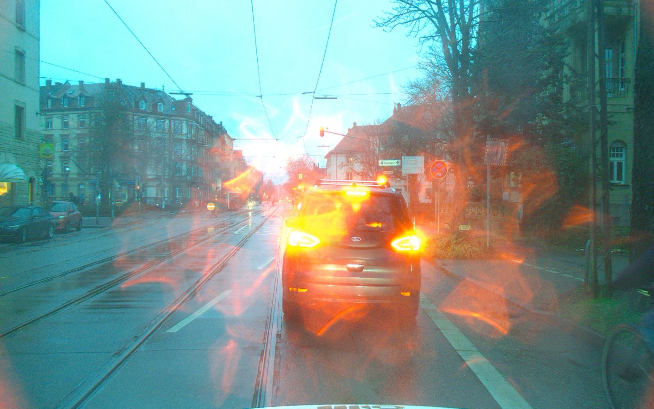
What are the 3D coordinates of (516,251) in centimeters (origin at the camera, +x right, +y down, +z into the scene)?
(570, 148, 1703)

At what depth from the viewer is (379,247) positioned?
662 centimetres

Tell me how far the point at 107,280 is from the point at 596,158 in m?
8.91

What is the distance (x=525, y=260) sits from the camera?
14598mm

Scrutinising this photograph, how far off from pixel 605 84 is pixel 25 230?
21.7 m

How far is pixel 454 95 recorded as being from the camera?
629 inches

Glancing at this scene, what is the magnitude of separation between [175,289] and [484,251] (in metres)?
9.26

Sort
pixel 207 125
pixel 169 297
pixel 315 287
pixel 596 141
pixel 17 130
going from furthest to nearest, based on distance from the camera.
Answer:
1. pixel 207 125
2. pixel 17 130
3. pixel 169 297
4. pixel 596 141
5. pixel 315 287

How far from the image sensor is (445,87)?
1803cm

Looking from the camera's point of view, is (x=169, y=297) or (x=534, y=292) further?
(x=534, y=292)

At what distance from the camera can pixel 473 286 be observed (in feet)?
36.4

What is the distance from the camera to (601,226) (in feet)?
26.5

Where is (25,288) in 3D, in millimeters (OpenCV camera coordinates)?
(-5504, 1485, 9856)

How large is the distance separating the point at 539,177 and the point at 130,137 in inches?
2175

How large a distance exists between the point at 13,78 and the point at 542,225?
1297 inches

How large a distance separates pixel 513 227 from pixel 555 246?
3.82 m

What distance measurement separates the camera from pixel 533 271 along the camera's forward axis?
12498 mm

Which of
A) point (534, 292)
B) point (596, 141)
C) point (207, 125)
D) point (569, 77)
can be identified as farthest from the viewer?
point (207, 125)

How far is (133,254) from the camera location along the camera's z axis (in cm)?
1610

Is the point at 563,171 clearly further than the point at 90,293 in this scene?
Yes

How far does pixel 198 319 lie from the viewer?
715 centimetres

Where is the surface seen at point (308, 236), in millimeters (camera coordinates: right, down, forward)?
(-290, 414, 6721)

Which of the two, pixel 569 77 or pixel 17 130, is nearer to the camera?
pixel 569 77
